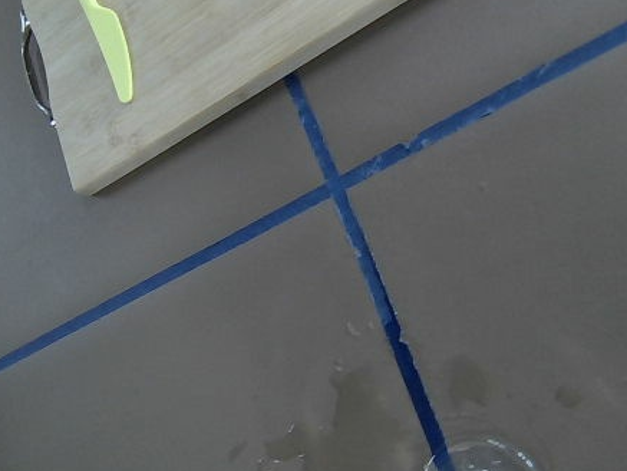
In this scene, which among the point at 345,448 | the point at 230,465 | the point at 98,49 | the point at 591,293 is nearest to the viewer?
the point at 591,293

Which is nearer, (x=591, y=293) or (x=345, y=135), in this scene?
(x=591, y=293)

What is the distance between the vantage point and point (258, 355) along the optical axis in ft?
1.410

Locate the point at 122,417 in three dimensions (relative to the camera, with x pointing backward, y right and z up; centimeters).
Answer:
(-47.5, -14.0, -13.3)

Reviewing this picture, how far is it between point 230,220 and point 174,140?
7.2 cm

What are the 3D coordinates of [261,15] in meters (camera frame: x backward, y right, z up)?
(-0.436, -0.034, 0.142)

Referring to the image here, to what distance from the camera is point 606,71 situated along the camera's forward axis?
0.356 meters

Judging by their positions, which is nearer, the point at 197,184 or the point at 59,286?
the point at 197,184

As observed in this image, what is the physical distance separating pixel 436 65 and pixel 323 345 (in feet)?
0.592

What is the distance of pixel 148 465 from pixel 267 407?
10.9 centimetres

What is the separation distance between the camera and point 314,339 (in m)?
0.413

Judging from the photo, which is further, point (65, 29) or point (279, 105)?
point (65, 29)

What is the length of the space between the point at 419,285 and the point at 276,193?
0.114m

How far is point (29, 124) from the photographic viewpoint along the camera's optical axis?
54.9 centimetres

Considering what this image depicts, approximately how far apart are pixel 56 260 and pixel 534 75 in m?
0.373

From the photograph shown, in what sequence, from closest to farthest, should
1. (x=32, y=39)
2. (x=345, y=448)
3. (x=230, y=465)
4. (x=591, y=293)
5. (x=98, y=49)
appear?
(x=591, y=293)
(x=345, y=448)
(x=230, y=465)
(x=98, y=49)
(x=32, y=39)

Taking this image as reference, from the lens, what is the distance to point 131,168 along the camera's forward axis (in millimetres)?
486

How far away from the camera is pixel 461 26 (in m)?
0.393

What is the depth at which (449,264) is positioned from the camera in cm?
38.1

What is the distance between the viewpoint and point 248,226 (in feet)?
1.456

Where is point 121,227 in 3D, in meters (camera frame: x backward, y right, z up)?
(-0.493, -0.144, 0.006)

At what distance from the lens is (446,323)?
1.241 ft

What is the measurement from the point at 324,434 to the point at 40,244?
0.935 feet
